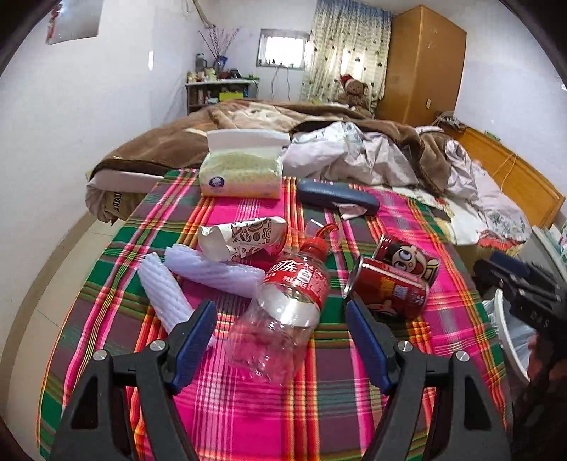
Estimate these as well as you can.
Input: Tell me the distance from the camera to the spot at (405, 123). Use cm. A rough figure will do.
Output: 150cm
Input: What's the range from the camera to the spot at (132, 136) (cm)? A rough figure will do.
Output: 117cm
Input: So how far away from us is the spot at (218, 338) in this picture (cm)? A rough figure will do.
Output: 18cm
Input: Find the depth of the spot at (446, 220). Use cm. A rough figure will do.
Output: 63cm
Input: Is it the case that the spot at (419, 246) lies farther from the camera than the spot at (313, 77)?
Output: No
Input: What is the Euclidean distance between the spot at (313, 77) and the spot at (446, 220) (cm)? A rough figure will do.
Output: 216cm
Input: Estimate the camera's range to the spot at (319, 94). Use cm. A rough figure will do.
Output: 201cm
